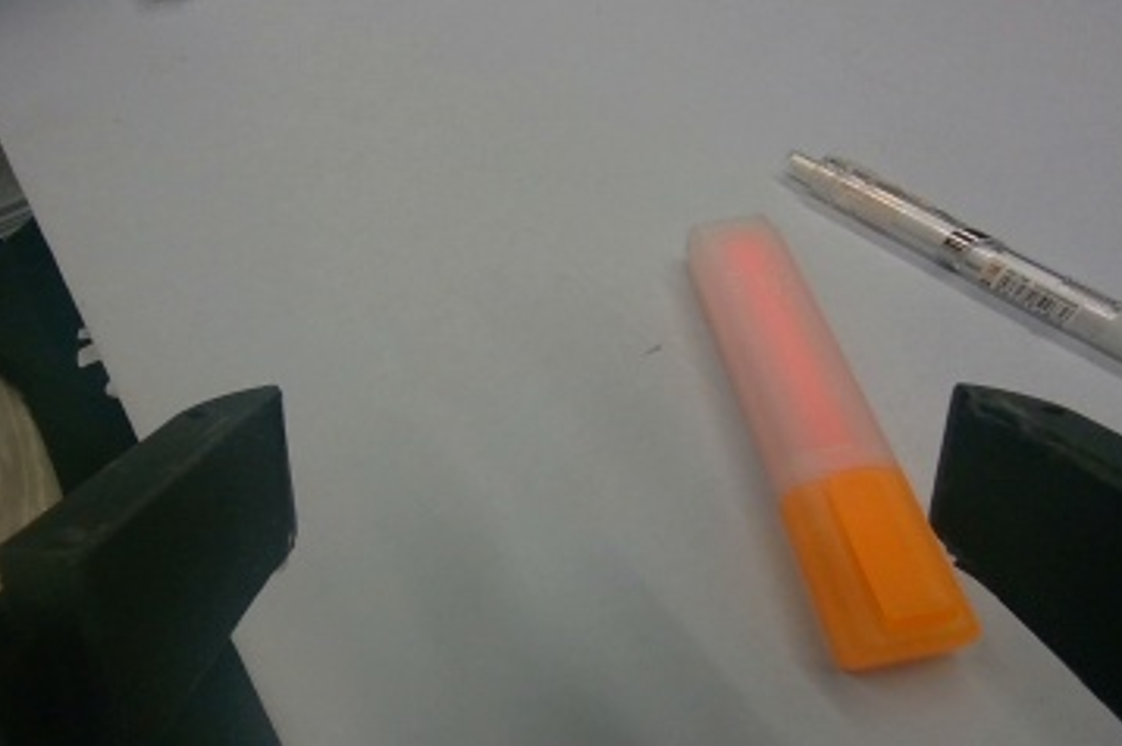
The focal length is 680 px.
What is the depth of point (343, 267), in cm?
20.6
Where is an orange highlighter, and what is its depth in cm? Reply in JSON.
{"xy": [885, 593], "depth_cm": 12.8}
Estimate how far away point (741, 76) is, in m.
0.249
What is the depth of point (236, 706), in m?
0.137
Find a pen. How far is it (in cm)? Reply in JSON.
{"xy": [1111, 327], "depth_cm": 17.1}
